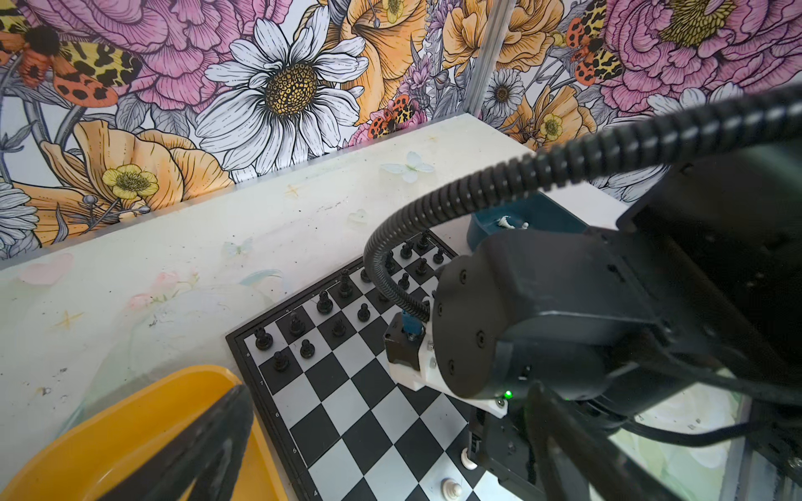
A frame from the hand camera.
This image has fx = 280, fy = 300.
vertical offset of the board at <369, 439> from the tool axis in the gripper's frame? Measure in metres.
The TCP, moving up or down in the gripper frame to center on the board at <369, 439>, needs to go 0.198 metres down.

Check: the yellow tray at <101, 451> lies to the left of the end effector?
Yes.

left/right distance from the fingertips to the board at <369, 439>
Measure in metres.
Should be 0.019 metres to the left.

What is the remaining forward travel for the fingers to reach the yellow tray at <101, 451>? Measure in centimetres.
Still 7.9 centimetres.

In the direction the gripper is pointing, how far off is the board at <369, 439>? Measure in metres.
Approximately 0.104 metres.

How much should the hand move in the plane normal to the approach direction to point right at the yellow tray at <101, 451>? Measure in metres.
Shift 0.241 metres to the left and 0.166 metres down.

